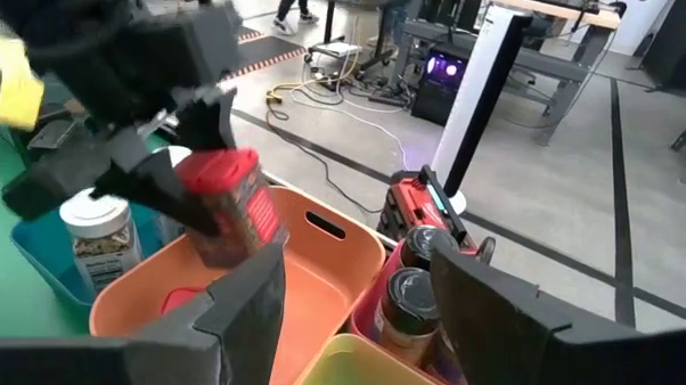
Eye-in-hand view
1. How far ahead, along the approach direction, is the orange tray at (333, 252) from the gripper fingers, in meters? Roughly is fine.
0.23 m
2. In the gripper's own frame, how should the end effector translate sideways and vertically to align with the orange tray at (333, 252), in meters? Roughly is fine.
0.01 m to the left; 0.13 m down
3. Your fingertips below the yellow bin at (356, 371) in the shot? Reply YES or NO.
NO
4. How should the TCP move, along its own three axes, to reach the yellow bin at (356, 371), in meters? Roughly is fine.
0.01 m to the right; 0.17 m down; 0.12 m forward
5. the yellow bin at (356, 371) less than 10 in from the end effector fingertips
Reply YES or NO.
YES
